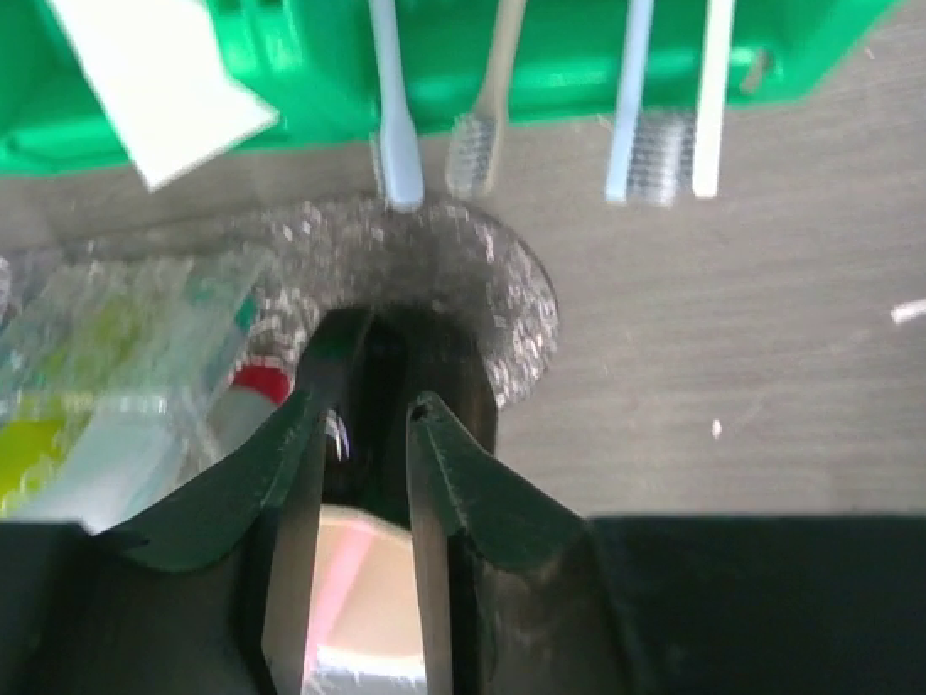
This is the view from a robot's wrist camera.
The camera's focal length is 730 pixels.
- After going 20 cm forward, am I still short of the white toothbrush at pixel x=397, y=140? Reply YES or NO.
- NO
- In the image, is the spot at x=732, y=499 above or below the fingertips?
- In the image, the spot at x=732, y=499 is below the fingertips.
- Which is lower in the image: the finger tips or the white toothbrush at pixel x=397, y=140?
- In the image, the finger tips appear lower than the white toothbrush at pixel x=397, y=140.
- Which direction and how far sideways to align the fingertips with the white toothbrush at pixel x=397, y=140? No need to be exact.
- Estimate: 1 cm to the right.
